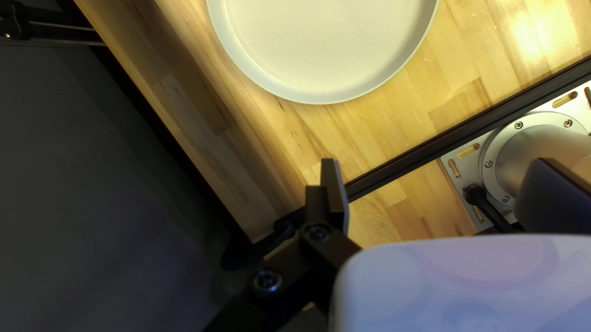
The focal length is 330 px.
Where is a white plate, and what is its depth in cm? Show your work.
Position in the image: (319, 50)
Endpoints: (226, 52), (414, 52)
Apparent size = 414 - 226 = 188 px
Real size ≈ 21.3 cm
Distance = focal length · real size / apparent size = 330 · 21.3 / 188 = 37.4 cm
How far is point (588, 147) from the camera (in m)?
0.292
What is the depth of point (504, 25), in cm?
36.5
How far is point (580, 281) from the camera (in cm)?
6.8
